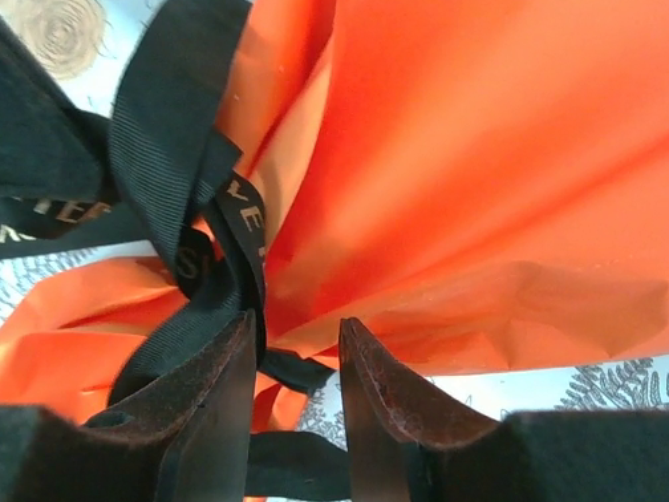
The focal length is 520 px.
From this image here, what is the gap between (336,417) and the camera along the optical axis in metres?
0.217

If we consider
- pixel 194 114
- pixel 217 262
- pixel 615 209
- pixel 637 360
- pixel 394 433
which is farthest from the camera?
pixel 637 360

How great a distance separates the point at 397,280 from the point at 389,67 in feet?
0.241

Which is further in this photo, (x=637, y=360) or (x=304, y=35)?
(x=637, y=360)

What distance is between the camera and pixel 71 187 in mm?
138

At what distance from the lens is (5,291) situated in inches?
8.83

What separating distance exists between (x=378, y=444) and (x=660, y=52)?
16.8 centimetres

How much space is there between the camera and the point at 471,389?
0.212m

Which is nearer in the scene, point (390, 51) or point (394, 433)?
point (394, 433)

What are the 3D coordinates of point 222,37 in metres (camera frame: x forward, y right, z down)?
(0.157, -0.034, -0.065)

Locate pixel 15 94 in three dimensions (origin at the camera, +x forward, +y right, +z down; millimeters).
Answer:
(118, -75, -37)

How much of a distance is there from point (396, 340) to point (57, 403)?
120 millimetres

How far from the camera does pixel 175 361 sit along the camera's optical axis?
0.483ft

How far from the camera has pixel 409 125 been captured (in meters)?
0.180

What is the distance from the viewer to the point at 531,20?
0.578 ft

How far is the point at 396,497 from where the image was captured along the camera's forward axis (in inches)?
2.38

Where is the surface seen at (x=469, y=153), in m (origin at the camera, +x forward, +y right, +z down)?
(0.179, 0.045, -0.033)

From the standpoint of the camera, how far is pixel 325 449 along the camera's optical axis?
7.39 inches

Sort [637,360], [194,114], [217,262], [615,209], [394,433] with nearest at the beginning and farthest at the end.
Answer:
1. [394,433]
2. [194,114]
3. [217,262]
4. [615,209]
5. [637,360]

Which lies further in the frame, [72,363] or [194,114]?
[72,363]

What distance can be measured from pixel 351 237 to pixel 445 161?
4.1cm

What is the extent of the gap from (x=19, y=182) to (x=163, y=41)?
54 millimetres

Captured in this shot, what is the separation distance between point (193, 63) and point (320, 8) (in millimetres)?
53
